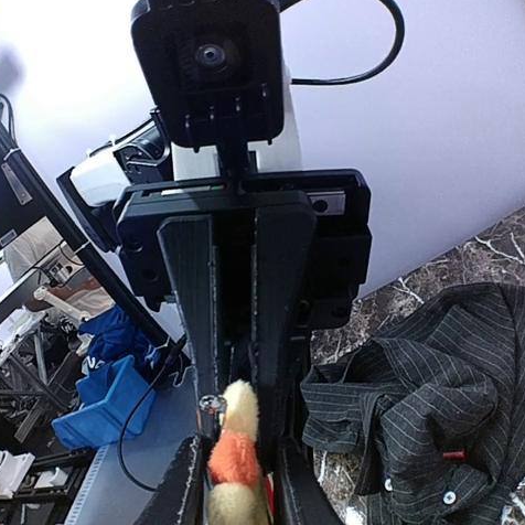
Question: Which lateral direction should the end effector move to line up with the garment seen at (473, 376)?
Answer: right

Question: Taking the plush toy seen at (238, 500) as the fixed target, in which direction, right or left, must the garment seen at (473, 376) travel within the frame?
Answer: left

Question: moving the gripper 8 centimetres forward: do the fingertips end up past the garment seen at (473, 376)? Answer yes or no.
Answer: no

